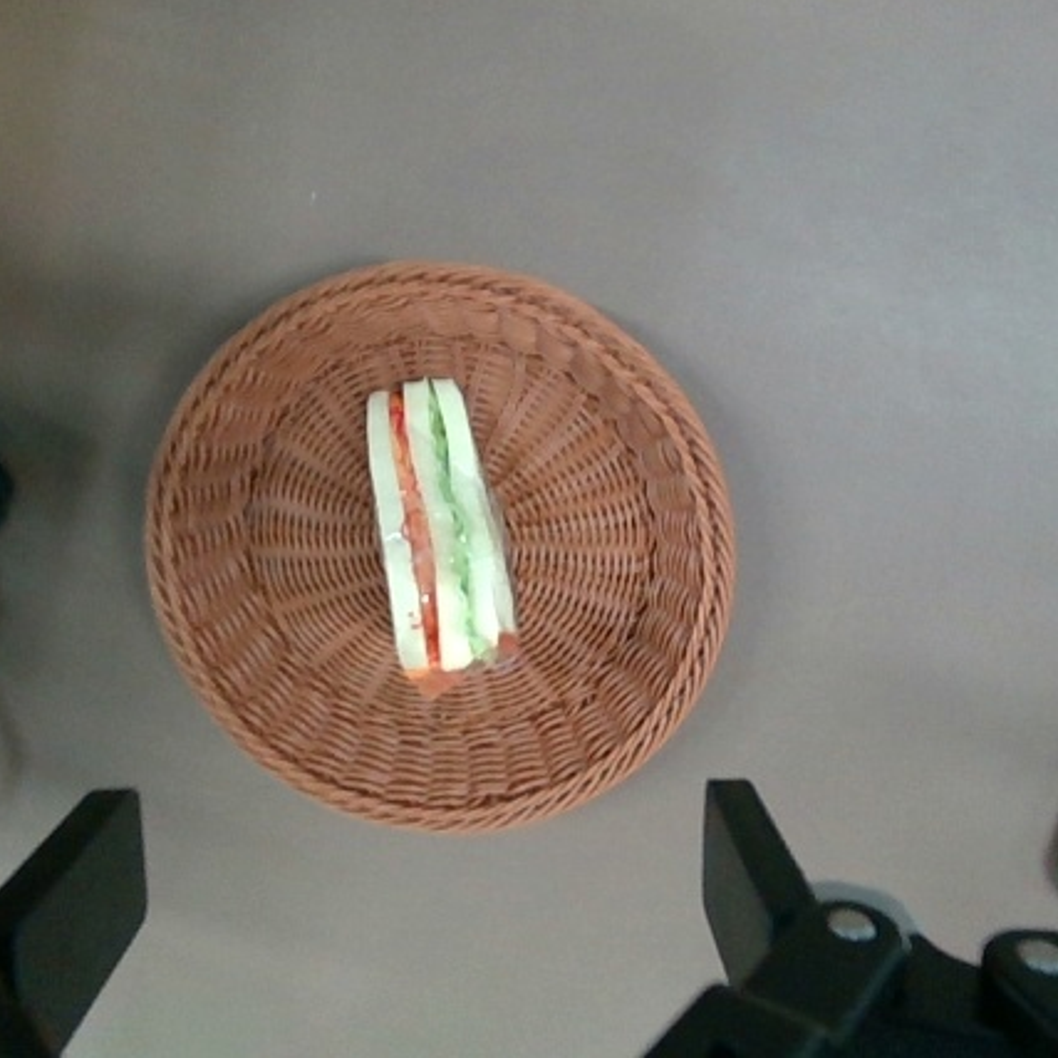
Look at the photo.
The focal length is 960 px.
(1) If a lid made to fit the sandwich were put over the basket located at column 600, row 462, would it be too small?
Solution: yes
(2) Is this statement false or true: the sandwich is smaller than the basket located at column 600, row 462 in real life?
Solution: true
